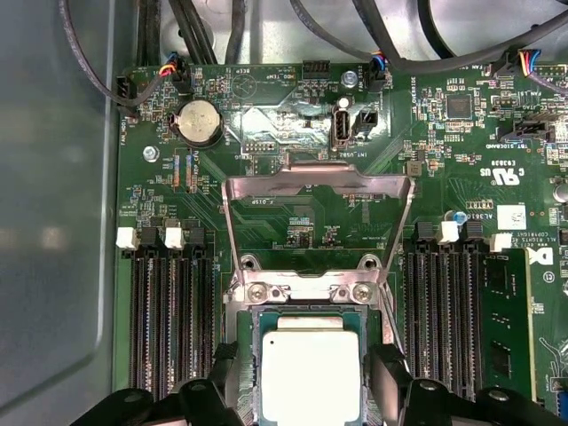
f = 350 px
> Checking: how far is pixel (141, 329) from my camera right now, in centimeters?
approx. 15.8 cm
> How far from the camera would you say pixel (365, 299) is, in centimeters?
approx. 15.5 cm
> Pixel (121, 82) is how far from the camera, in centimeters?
approx. 16.0 cm
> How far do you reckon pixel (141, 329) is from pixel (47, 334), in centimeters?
approx. 4.2 cm
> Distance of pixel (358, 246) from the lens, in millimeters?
approx. 162 mm
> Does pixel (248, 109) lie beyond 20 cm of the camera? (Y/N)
N
